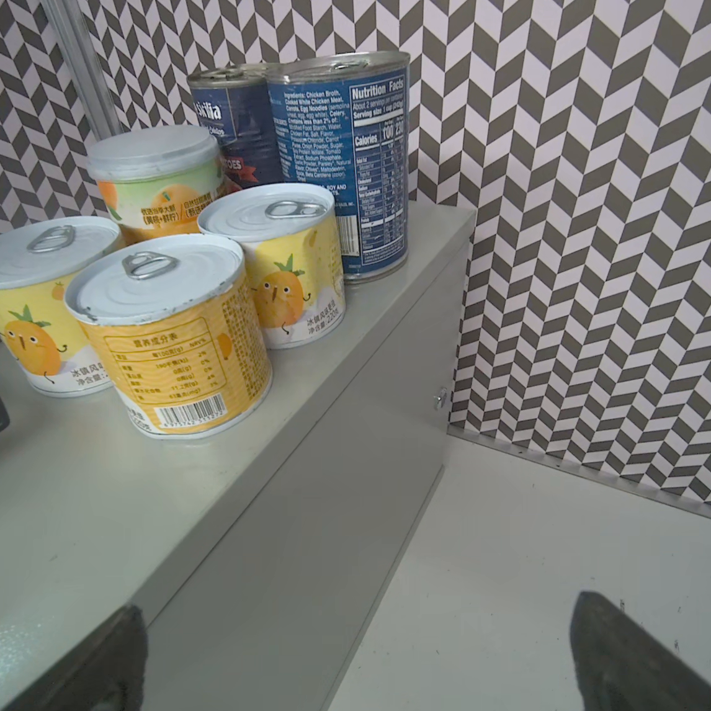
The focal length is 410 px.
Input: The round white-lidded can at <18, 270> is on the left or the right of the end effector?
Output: left
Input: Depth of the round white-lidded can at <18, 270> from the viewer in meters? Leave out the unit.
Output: 0.198
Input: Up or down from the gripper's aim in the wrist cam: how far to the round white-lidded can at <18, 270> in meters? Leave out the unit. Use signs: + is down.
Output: -0.049
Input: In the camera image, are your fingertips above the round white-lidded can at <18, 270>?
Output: no
